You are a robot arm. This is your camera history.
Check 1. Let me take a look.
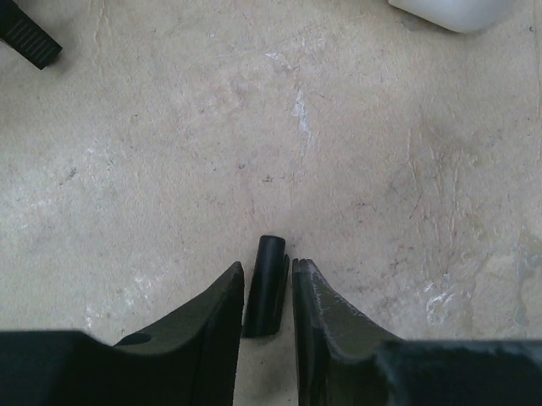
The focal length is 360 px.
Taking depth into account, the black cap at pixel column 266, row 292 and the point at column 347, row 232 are four centimetres apart.
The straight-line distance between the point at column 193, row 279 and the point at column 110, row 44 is eleven centimetres.
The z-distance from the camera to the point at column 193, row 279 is sixteen centimetres.
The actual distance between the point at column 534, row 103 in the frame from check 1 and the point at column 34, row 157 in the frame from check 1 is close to twenty-three centimetres.
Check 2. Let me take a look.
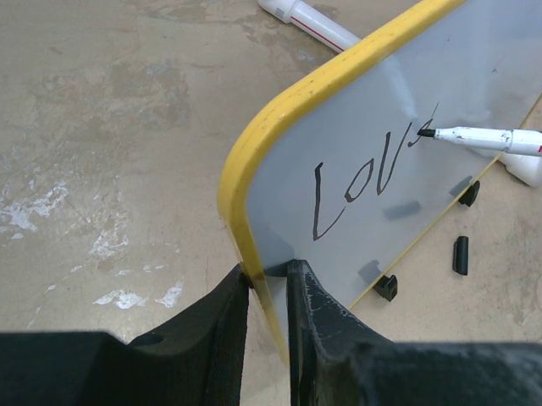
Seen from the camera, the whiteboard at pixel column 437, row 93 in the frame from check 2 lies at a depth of fourteen centimetres.
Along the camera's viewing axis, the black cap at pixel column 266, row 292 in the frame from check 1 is fifteen centimetres out.
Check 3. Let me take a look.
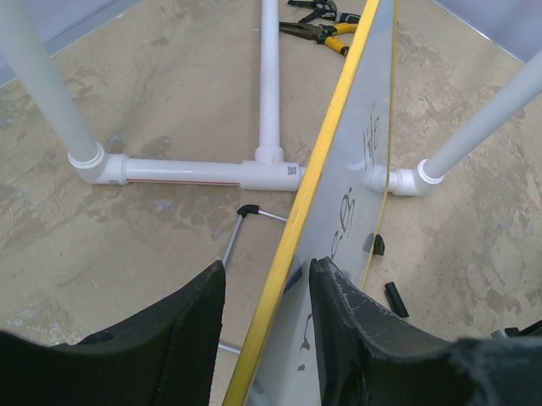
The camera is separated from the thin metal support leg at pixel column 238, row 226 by forty-two centimetres.
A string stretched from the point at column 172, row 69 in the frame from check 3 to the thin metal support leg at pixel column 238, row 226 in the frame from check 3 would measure twenty-three centimetres.
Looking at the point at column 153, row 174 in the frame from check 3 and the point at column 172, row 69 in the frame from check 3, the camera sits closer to the point at column 153, row 174 in the frame from check 3.
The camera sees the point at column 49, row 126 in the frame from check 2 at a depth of thirty-five centimetres.
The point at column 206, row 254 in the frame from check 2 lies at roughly thirty-four centimetres from the camera.
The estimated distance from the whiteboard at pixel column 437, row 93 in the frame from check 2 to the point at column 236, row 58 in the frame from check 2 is thirty-one centimetres.
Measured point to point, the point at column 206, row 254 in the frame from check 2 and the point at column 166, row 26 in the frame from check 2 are twenty-five centimetres apart.
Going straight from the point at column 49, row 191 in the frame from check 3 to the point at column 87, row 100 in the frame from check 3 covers twelve centimetres.
